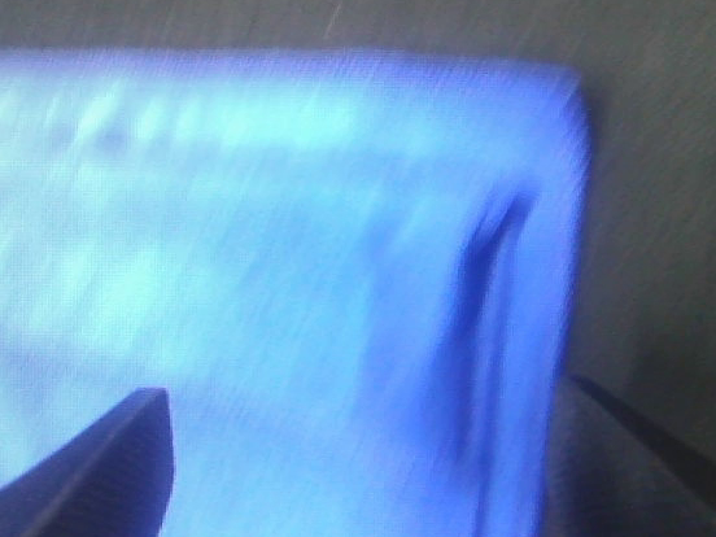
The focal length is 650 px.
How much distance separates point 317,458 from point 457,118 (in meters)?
0.097

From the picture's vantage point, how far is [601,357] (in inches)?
6.04

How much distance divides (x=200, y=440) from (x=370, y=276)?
0.069 m

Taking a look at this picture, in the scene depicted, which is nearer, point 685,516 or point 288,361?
point 685,516

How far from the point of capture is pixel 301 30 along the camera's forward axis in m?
0.193

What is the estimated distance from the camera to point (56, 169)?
0.218 meters

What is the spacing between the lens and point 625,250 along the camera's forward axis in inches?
6.07

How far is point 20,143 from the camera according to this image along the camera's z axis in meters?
0.226

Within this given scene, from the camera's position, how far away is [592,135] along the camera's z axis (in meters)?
0.160

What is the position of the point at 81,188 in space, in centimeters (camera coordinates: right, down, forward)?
(-9.1, -2.6, 21.3)

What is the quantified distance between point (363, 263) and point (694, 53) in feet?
0.307

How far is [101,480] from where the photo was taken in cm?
9.0

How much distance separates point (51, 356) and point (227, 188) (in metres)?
0.082

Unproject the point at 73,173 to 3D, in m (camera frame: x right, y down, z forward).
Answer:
(-0.094, -0.032, 0.215)

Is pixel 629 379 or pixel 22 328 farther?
pixel 22 328

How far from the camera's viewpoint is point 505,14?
171 millimetres

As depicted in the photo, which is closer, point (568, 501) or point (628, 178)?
point (568, 501)
